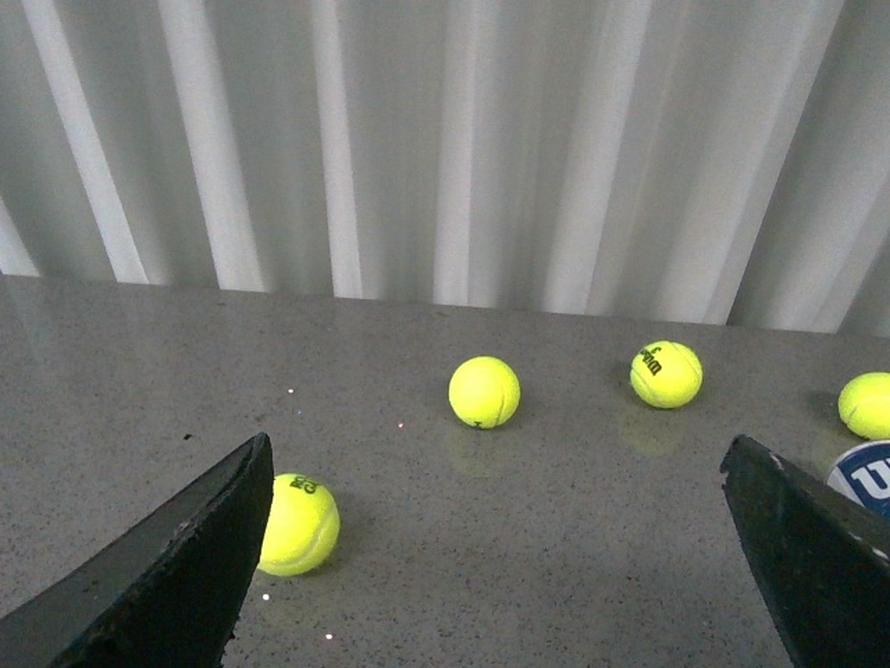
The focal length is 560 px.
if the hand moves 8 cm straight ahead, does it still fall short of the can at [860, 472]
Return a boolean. True
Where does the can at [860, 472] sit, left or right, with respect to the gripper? Right for the can at [860, 472].
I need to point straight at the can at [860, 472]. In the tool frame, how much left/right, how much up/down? Move the gripper 26.9 cm right and 18.9 cm down.
